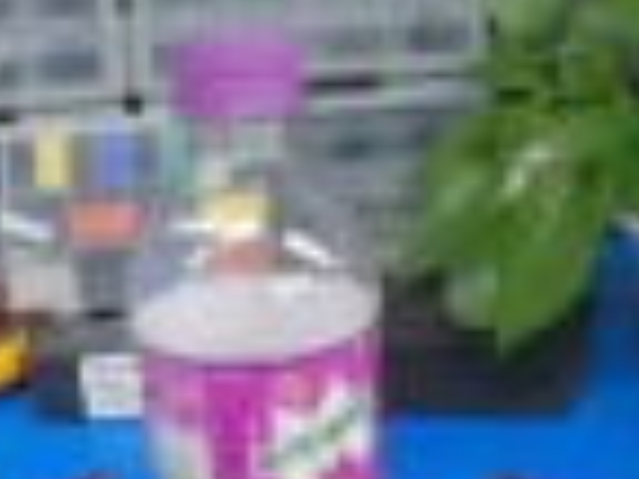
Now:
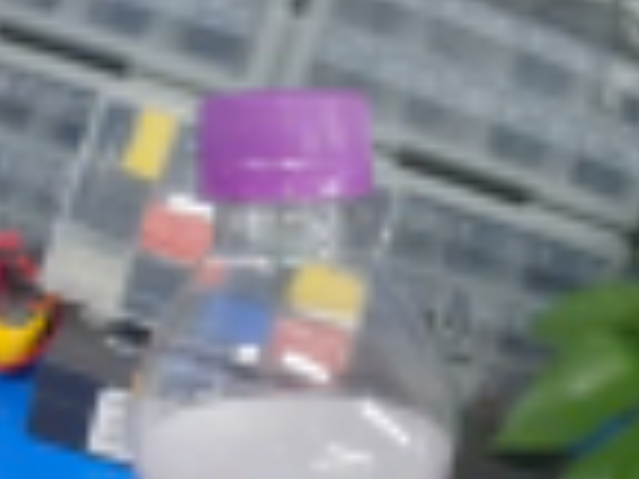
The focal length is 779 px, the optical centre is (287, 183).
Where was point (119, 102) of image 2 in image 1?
[17, 142]
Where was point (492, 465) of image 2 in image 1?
[410, 299]
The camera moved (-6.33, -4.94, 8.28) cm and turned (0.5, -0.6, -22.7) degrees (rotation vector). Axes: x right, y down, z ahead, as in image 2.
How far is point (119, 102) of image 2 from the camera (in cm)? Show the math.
In image 1: (17, 142)
Lens distortion: too large to triangulate
Depth by eye: about 46.1 cm
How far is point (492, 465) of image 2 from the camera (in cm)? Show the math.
In image 1: (410, 299)
Lens distortion: too large to triangulate
Depth by eye: about 39.2 cm
